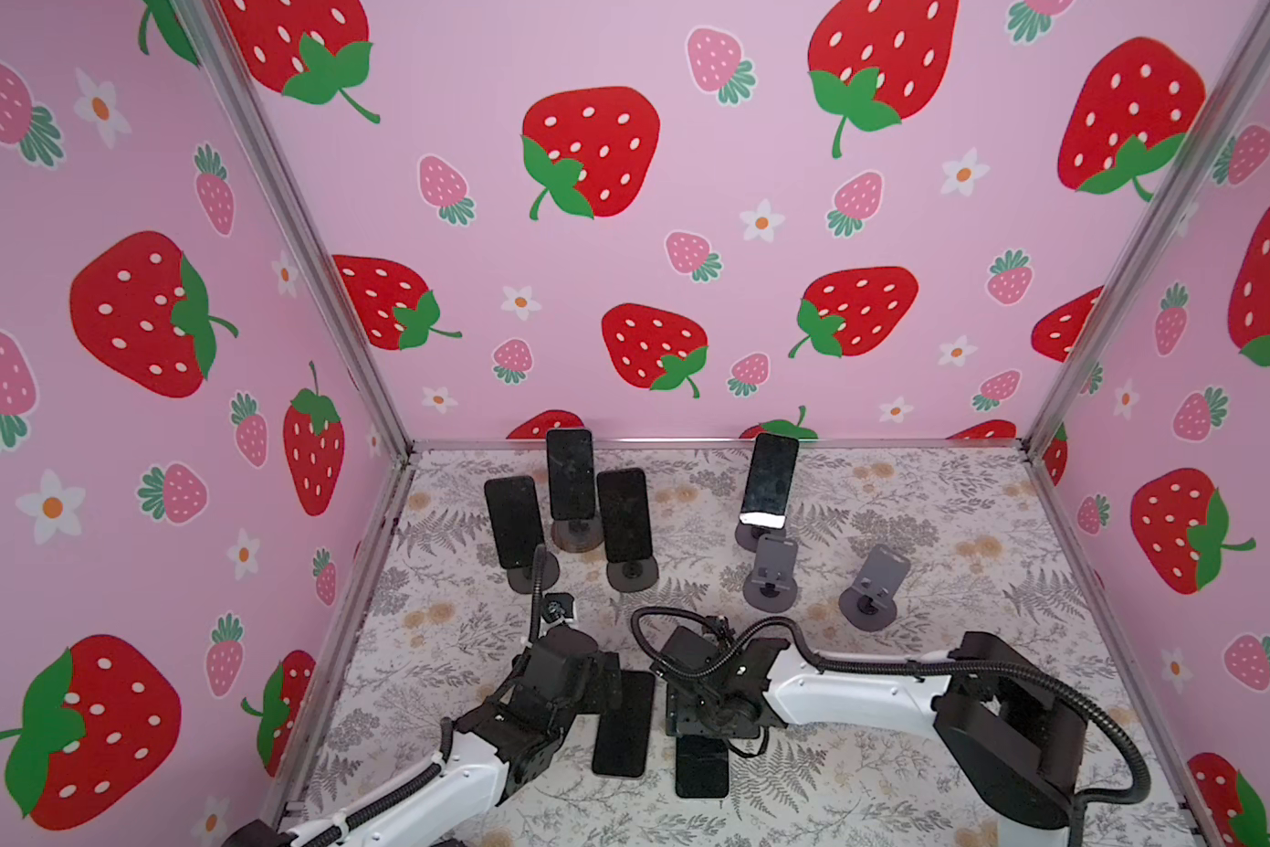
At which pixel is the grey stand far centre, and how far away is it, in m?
(747, 533), 1.106 m
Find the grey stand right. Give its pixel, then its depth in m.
(885, 570), 0.951 m
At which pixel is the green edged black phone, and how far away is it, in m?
(767, 497), 1.034 m
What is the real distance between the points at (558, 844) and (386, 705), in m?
0.312
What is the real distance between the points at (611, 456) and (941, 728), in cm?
85.1
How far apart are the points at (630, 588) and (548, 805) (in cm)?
33.2
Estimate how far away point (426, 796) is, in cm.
52.5
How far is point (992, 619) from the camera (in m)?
1.008
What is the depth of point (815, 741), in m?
0.889
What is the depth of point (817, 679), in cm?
59.8
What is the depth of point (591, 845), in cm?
81.1
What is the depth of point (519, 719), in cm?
65.5
